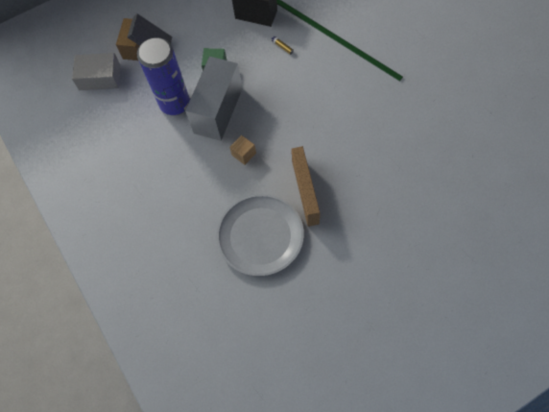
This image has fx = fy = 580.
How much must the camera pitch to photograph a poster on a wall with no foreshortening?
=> 66 degrees
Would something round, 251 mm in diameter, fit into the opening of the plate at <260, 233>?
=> No
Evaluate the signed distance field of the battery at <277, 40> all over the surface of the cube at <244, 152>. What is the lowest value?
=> 187 mm
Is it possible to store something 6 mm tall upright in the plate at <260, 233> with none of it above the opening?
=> Yes
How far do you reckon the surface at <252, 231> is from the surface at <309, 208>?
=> 99 mm
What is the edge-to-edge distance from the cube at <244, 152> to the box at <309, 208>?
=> 60 mm
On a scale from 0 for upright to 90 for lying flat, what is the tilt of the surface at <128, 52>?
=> 0 degrees
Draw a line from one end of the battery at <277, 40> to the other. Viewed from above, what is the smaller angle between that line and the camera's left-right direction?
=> 43 degrees
